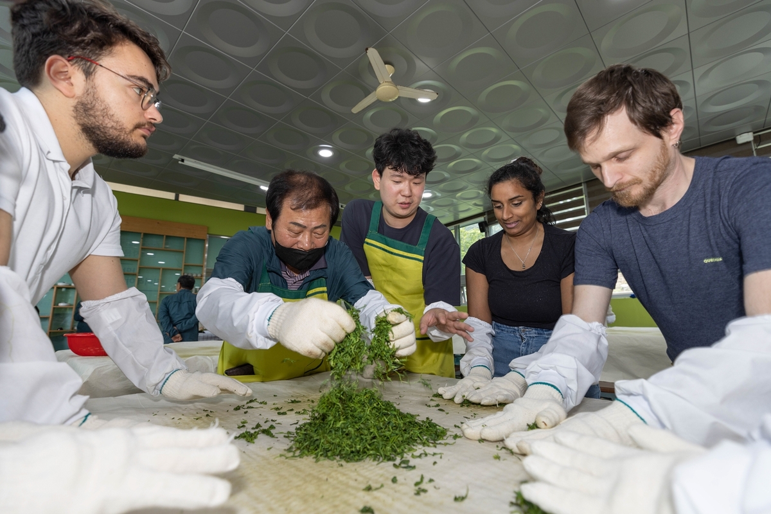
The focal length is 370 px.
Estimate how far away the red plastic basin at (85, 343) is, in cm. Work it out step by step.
Edges: (64, 334), (107, 354)
True size ≈ 35.7 cm
Apparent size = sqrt((107 - 64)^2 + (354 - 334)^2) = 47 px
Distance from the camera = focal length * true size / apparent size = 370 * 35.7 / 47 = 281.0 cm
